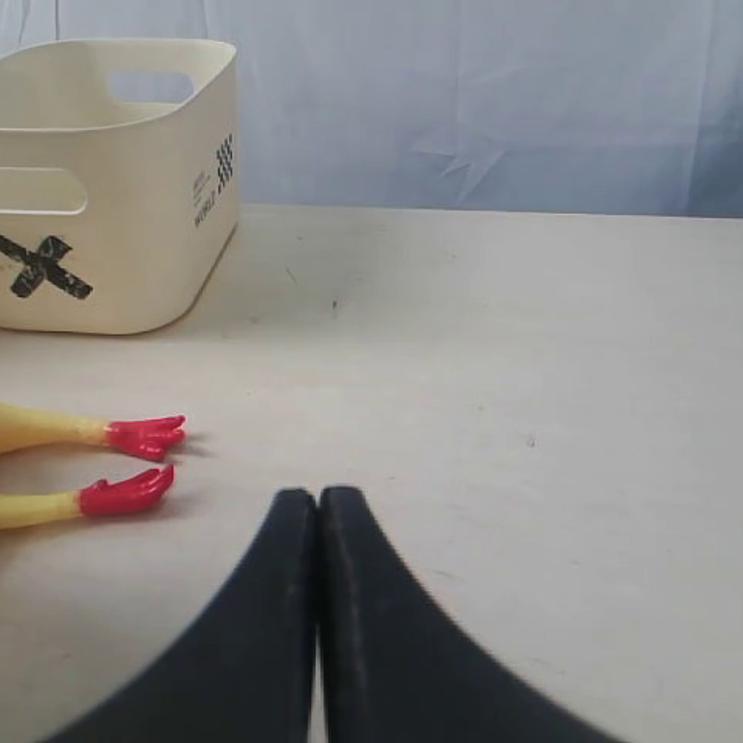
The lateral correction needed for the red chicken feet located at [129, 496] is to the left.
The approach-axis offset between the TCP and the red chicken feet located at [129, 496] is 0.216m.
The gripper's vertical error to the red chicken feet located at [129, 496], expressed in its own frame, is 0.125m down.
